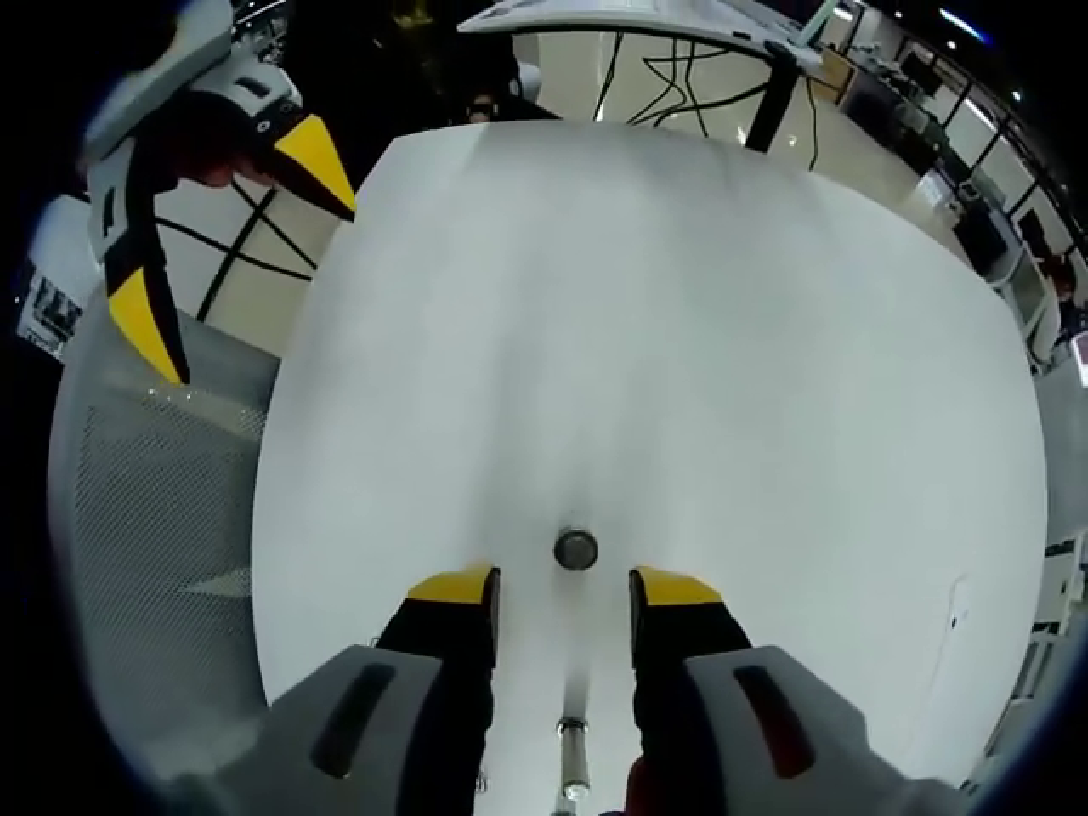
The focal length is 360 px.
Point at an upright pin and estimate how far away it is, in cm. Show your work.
Location: (575, 549)
Endpoints: (553, 549), (597, 549)
Size in pixels = 597 - 553 = 44 px
True size: about 1.5 cm
Depth = focal length * true size / size in pixels = 360 * 1.5 / 44 = 12.3 cm
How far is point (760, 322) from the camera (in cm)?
20.3
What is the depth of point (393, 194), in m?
0.242
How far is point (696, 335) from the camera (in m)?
0.199
